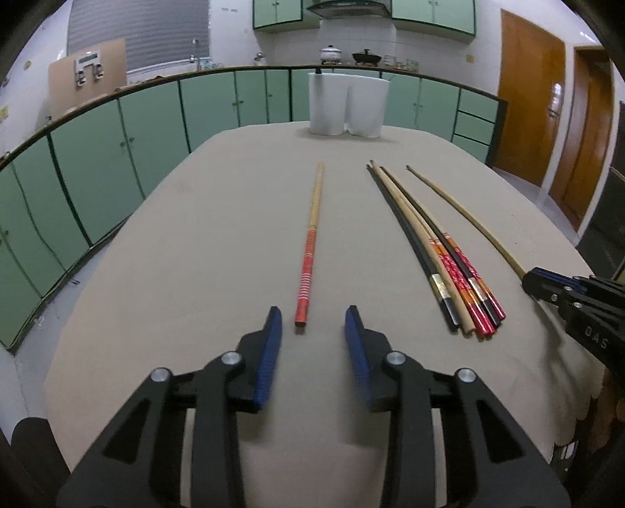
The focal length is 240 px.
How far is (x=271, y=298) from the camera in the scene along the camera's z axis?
139 millimetres

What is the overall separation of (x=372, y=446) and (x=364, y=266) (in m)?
0.111

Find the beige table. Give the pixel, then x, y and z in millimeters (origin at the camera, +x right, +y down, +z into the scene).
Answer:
(176, 274), at (-98, 12, 152)

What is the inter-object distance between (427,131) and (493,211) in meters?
2.101

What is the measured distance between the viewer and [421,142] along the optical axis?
0.424 m

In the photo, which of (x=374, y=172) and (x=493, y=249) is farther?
(x=374, y=172)

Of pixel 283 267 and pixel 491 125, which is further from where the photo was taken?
pixel 491 125

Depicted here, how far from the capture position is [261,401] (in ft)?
0.214

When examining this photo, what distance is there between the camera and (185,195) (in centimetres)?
24.2

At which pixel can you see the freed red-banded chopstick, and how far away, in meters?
(309, 254), 0.164 meters

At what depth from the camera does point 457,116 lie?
1.584m

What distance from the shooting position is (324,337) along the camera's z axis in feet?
0.395

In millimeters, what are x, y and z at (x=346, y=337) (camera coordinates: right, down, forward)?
(16, 41, 117)

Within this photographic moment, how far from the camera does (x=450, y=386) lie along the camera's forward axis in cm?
6.5

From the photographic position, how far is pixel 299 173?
0.890 ft

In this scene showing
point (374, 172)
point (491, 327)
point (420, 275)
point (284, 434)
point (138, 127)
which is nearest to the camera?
point (284, 434)

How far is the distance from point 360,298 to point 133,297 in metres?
0.156

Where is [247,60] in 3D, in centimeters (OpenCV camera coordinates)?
(-73.4, -215.4, 191.7)

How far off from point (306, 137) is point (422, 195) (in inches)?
9.96
